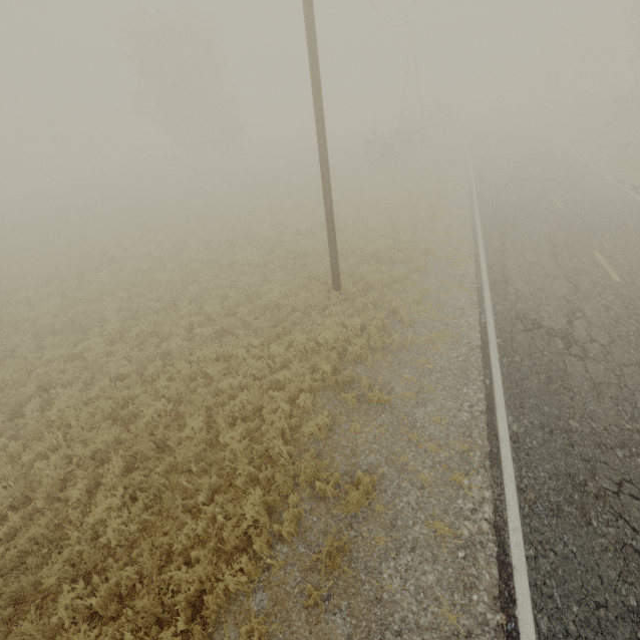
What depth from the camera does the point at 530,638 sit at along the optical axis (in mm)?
3897

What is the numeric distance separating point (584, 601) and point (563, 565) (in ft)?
1.27

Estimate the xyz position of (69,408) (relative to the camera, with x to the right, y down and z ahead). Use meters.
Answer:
(-5.97, 2.12, 7.66)

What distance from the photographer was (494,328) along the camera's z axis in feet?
28.6

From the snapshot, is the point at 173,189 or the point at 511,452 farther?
the point at 173,189

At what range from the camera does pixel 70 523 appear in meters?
5.97

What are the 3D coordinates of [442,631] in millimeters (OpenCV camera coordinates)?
(1586, 4017, 4141)

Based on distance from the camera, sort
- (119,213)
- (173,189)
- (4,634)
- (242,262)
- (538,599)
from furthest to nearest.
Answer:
(173,189) > (119,213) > (242,262) > (4,634) > (538,599)

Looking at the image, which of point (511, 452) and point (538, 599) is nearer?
point (538, 599)

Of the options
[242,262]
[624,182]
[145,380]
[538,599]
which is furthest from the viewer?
[624,182]

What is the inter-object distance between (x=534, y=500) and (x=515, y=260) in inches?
355

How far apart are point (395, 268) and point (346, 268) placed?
1930 mm

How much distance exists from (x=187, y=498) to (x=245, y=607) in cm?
224

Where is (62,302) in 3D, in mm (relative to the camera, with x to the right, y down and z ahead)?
(-10348, -710, 12917)

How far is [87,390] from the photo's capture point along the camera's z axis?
29.3ft

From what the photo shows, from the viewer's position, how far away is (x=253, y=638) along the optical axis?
153 inches

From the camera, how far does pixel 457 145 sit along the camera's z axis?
33.9 metres

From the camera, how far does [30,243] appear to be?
19.2 m

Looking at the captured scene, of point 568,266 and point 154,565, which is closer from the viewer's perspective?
point 154,565

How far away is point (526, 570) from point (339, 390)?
4359 millimetres

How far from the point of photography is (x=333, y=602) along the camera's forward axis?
14.7ft

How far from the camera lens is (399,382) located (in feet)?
25.3
